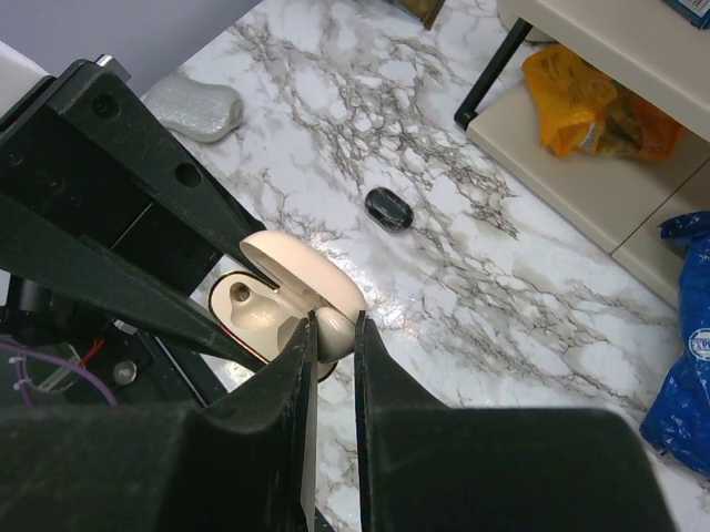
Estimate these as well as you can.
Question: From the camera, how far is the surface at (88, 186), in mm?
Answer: approximately 158 mm

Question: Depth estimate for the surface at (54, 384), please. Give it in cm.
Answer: approximately 53.7 cm

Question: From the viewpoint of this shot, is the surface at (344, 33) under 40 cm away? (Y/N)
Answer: N

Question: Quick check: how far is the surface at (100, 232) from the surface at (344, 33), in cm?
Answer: approximately 59.6 cm

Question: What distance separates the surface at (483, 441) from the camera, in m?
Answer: approximately 0.032 m

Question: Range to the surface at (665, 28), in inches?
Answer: approximately 12.6 in

